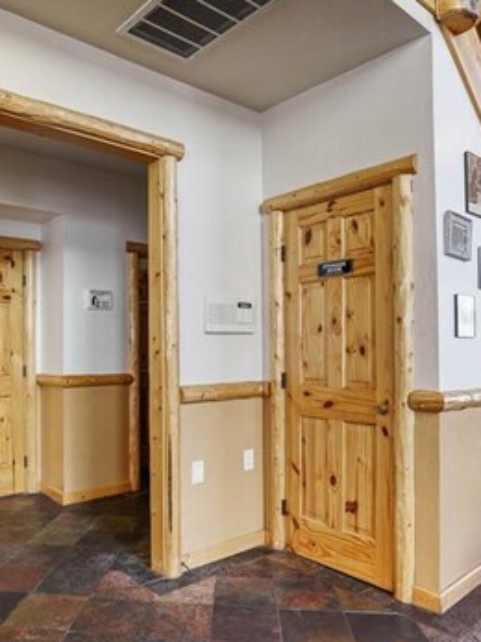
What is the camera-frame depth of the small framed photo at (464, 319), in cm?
246.5
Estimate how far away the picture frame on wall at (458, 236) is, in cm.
243.0
